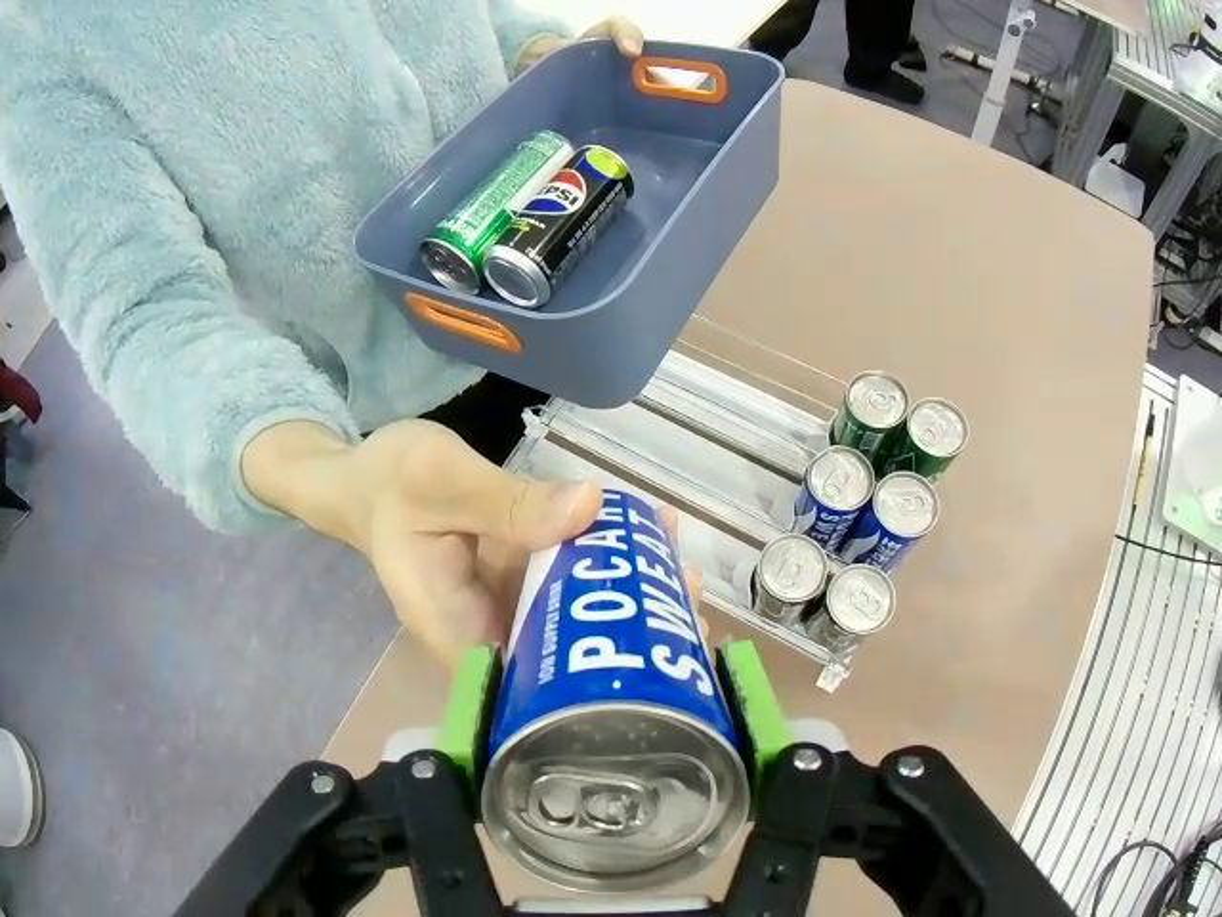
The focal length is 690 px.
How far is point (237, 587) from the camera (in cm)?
162.7
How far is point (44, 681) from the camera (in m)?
1.547
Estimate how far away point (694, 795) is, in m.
0.110
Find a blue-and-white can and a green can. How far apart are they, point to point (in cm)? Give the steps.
Blue-and-white can: at (837, 482), depth ≈ 49.4 cm
Green can: at (930, 440), depth ≈ 49.5 cm
Difference in the image plane ≈ 8.6 cm
Depth difference = 49.5 − 49.4 = 0.1 cm
Straight-line distance = √(difference in the image plane² + depth difference²) = √(8.6² + 0.1²) = 8.6 cm
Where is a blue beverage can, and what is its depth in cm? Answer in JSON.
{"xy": [902, 514], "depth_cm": 47.5}
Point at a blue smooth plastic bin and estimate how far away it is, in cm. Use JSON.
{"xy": [545, 352], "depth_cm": 37.7}
